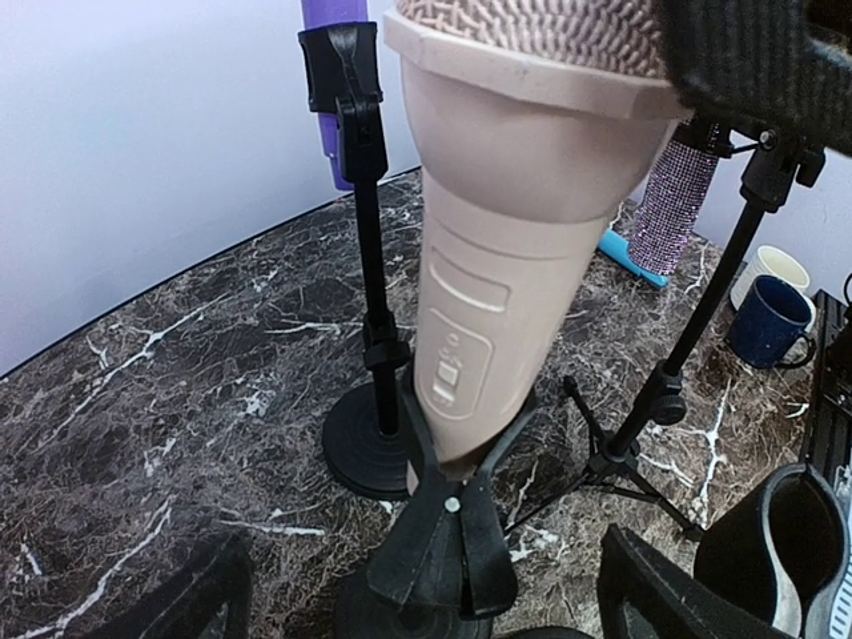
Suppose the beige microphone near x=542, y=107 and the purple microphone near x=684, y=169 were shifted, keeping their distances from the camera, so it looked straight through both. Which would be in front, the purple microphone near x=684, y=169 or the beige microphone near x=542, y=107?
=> the beige microphone
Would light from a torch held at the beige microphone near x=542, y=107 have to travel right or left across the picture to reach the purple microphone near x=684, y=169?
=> right
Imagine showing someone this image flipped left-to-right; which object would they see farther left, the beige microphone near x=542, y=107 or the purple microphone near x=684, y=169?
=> the purple microphone
